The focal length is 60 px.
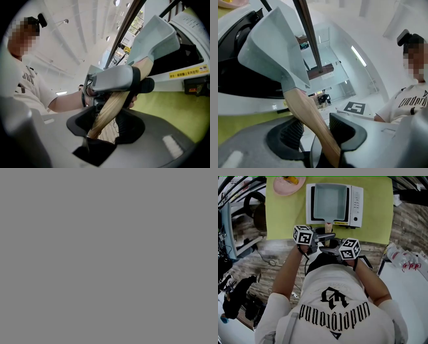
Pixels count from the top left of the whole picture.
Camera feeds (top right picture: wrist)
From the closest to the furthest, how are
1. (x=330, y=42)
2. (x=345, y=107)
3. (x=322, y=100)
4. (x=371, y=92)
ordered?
(x=345, y=107)
(x=371, y=92)
(x=330, y=42)
(x=322, y=100)

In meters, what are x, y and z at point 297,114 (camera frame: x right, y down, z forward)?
(-0.032, 0.040, 0.072)

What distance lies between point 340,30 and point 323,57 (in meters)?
2.02

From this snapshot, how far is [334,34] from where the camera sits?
121.47 inches

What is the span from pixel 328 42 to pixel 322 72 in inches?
133.19

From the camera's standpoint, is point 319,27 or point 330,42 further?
point 330,42

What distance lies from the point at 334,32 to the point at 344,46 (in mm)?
957

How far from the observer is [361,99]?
9.759 feet

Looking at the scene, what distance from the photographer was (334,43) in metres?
3.72

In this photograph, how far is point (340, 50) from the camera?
3.51 meters

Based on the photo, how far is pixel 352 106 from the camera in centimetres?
17.0

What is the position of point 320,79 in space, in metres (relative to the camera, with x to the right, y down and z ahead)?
(-0.124, -0.245, 3.476)

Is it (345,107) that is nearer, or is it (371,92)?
(345,107)

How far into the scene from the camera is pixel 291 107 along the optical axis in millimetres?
73

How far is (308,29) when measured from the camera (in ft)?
1.40

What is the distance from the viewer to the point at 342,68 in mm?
3464

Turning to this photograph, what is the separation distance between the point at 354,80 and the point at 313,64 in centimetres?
241.7
